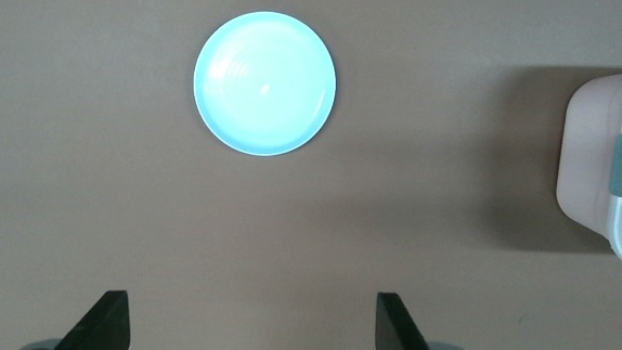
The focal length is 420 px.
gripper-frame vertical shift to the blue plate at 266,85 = up by 0.123m
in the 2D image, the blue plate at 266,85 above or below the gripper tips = above
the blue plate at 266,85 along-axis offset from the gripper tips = 0.410m
